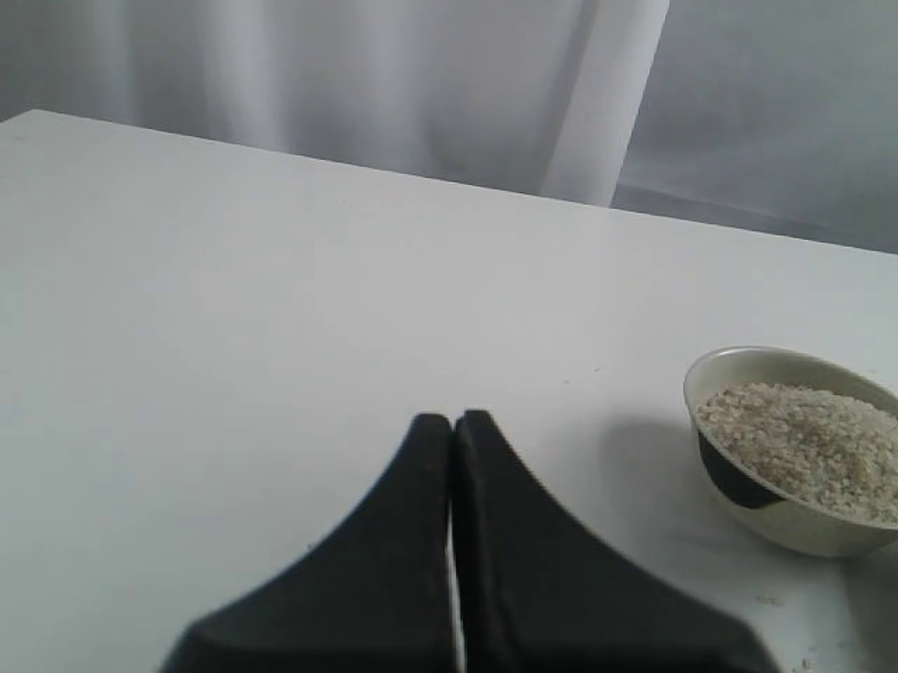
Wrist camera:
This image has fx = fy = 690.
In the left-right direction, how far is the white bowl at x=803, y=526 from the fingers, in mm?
Right by 151 millimeters
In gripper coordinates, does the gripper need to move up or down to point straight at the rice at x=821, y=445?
Down
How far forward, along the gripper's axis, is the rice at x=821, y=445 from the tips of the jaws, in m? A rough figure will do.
Approximately 0.19 meters
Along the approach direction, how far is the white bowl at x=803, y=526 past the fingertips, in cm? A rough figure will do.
Approximately 15 centimeters
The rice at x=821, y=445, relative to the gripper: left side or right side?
Right
